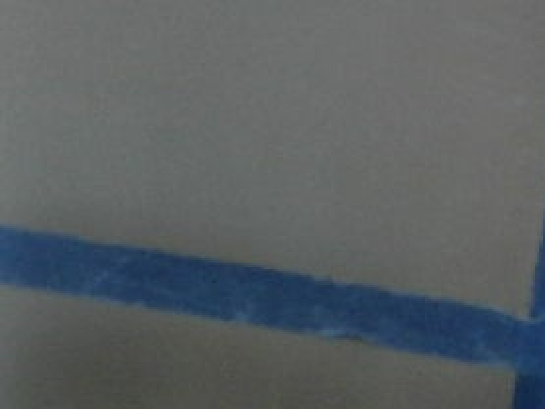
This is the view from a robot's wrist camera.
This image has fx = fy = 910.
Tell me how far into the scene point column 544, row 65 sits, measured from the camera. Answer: Its depth is about 14.7 centimetres.
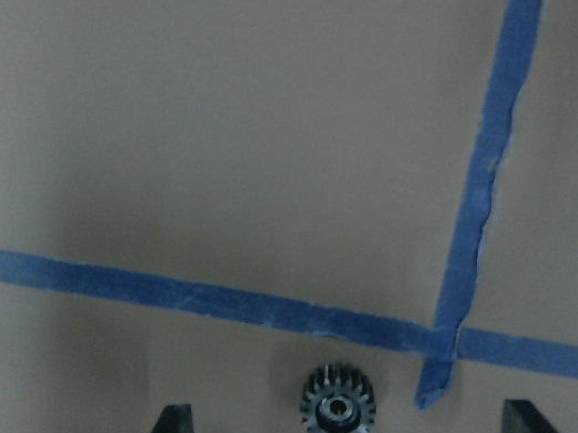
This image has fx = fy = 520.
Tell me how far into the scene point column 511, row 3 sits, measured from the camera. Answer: Its depth is about 13.6 centimetres.
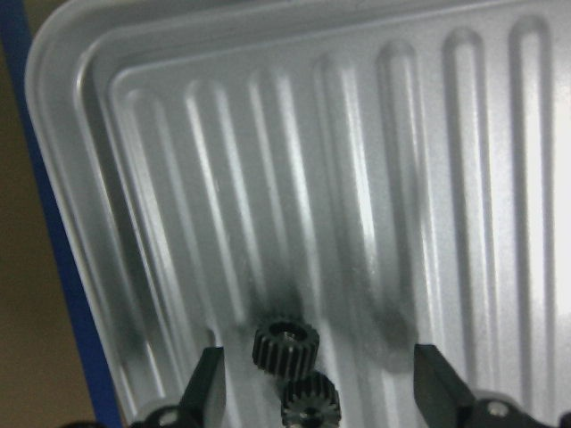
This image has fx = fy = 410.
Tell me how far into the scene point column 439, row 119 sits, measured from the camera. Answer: Its depth is about 13.2 centimetres.
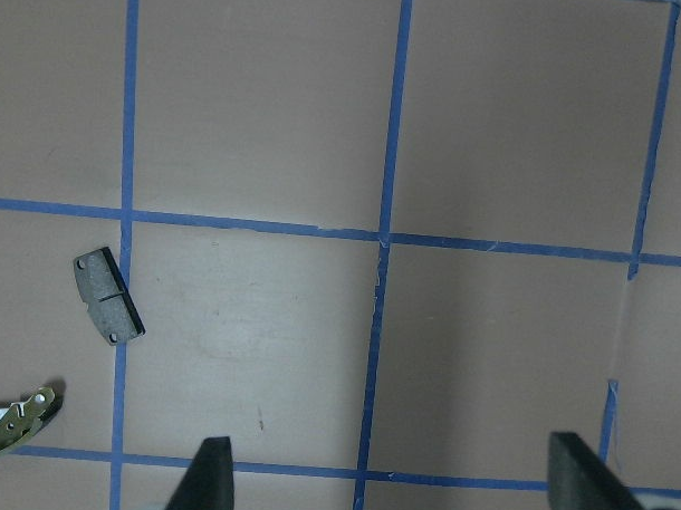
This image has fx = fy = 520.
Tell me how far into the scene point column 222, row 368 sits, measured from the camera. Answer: Its depth is about 49.8 centimetres.
